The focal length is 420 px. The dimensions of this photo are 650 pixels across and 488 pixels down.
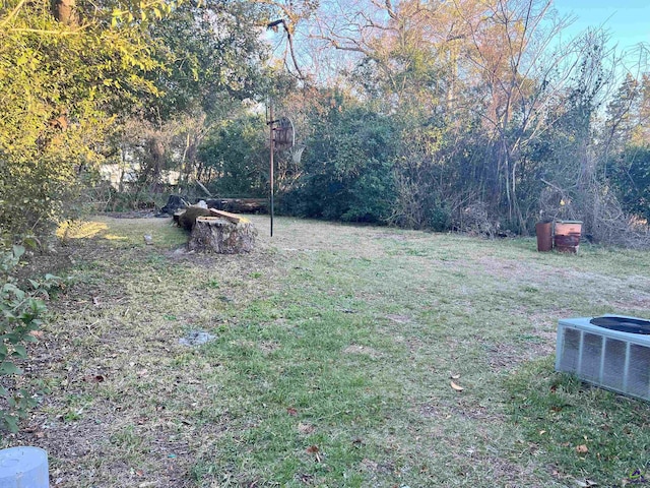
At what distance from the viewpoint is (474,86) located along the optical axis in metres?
11.3

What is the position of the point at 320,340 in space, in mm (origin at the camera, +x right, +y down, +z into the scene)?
(-33, 700, 3041)

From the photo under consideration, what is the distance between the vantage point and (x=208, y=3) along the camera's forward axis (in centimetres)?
647

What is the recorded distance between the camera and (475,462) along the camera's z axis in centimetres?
177

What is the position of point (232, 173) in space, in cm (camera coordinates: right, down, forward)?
(-311, -236, 1395)

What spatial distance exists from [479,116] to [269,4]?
5.50 meters

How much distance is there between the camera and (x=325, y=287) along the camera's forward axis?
14.7 ft

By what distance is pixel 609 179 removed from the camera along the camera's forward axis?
8.62m

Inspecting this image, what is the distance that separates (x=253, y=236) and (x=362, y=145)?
241 inches

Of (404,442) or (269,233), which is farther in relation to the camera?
(269,233)

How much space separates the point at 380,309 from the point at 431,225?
22.0 ft

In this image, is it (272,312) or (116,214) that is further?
(116,214)

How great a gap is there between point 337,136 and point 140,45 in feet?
25.7

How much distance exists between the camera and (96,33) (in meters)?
3.31

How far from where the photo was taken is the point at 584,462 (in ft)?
5.74

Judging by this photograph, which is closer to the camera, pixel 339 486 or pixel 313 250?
pixel 339 486

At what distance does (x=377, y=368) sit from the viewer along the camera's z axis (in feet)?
8.66

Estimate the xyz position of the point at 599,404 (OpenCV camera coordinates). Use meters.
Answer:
(1.41, 0.82, 2.13)

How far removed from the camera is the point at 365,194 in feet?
35.4

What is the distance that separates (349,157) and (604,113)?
223 inches

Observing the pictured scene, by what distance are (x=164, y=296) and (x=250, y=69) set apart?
4.77 m

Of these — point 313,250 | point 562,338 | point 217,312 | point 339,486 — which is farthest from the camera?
point 313,250

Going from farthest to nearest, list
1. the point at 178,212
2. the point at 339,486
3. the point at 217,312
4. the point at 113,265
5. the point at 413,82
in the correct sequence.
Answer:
1. the point at 413,82
2. the point at 178,212
3. the point at 113,265
4. the point at 217,312
5. the point at 339,486
